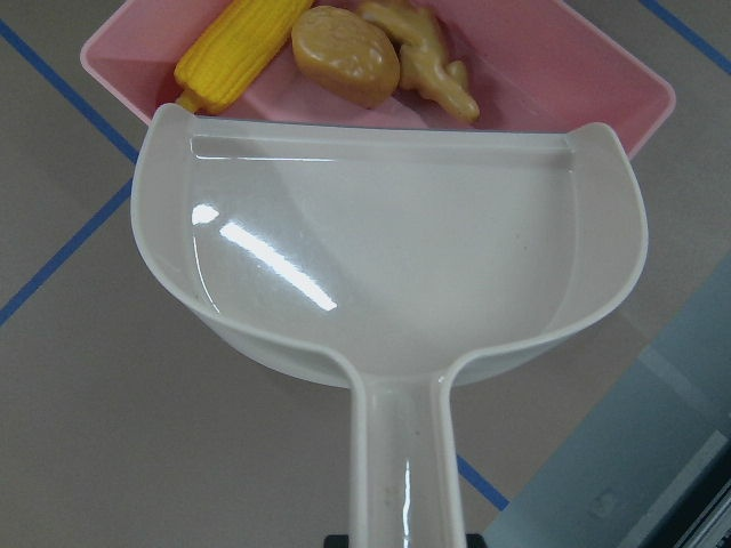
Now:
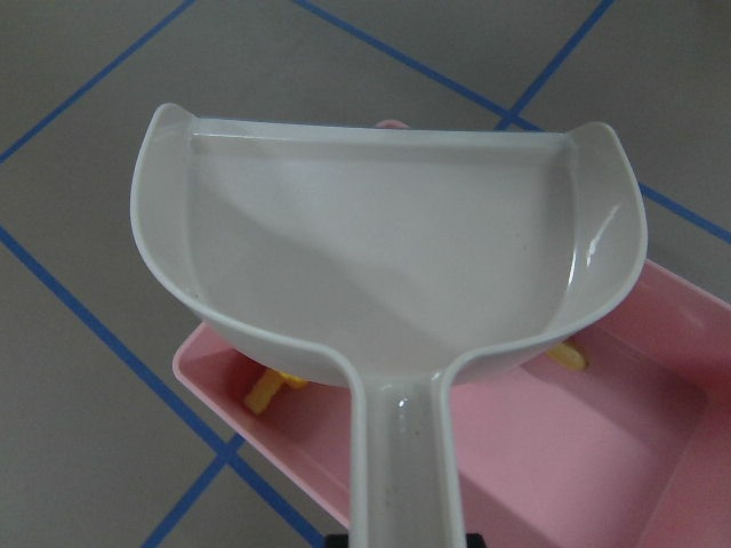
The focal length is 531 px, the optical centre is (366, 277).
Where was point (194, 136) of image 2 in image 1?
moved
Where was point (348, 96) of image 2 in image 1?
out of view
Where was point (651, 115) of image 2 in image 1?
out of view
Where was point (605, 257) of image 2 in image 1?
moved
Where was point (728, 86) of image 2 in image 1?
out of view
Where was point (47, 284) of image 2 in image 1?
out of view
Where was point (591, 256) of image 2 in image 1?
moved
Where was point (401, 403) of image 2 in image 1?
moved
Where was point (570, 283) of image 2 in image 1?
moved
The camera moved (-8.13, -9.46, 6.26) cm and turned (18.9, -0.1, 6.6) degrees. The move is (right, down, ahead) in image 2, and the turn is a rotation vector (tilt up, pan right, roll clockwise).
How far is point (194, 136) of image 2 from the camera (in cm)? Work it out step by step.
Same point in image 1: it moved, so can't triangulate
Depth by eye ≈ 25.1 cm
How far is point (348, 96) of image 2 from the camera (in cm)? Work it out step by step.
Same point in image 1: out of view, so can't triangulate
Depth by eye ≈ 55.3 cm
